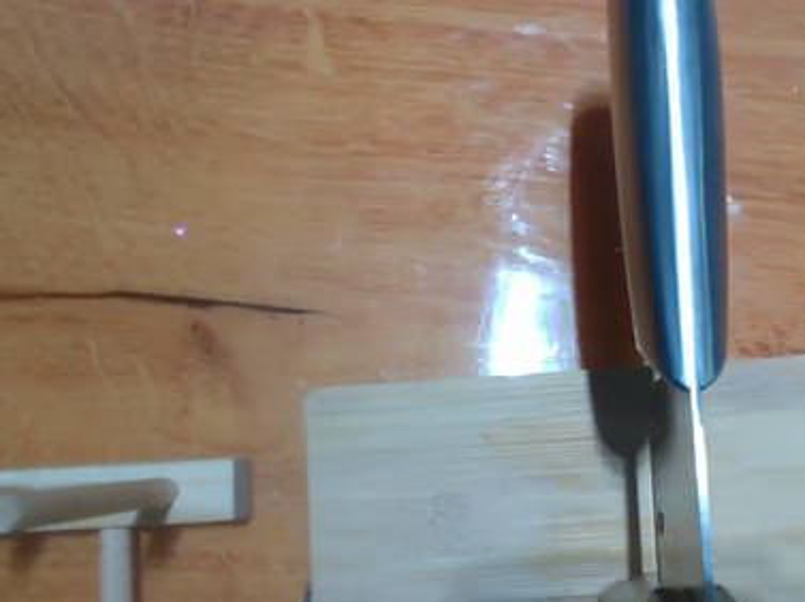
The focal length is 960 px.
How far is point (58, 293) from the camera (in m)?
0.32
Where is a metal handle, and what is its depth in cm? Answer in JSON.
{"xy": [671, 302], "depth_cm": 18.2}
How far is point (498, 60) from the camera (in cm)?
33.0
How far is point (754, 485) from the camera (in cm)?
29.9
